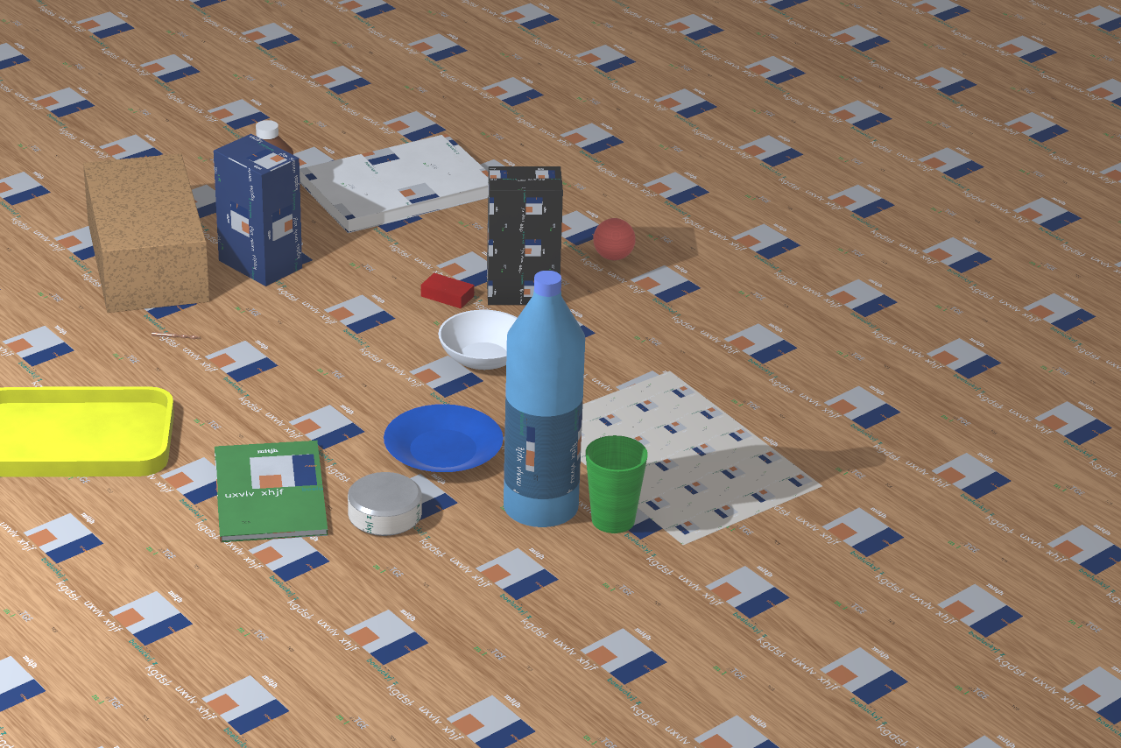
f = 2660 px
Operator: Farther one, pixel (16, 431) or the book seen at (396, 182)?
Robot: The book seen at (396, 182).
Operator: What is the depth value of the box seen at (258, 209)?
Robot: 344 centimeters.
Operator: Depth estimate for the bowl seen at (477, 338), please.
Robot: 339 centimeters.
Operator: Taking depth into account, what's the distance between the book seen at (396, 182) and the bowl seen at (477, 338)?
Robot: 39 centimeters.
Operator: How far away from the viewer does pixel (986, 260) sit?
Robot: 361 centimeters.
